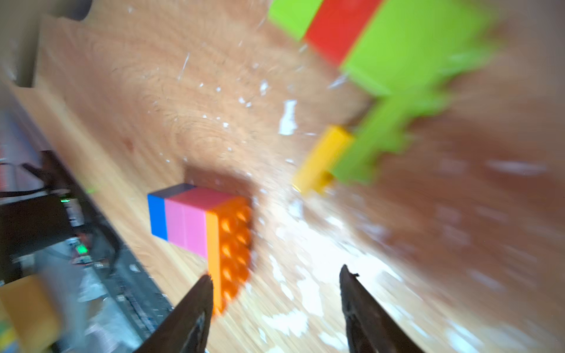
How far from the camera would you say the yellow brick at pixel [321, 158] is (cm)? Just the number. 8.6
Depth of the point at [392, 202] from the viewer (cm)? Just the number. 10.5
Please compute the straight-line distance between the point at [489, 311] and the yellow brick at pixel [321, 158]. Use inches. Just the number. 4.2
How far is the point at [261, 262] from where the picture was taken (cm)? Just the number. 15.2
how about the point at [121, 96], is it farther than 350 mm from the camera No
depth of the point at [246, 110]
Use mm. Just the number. 135
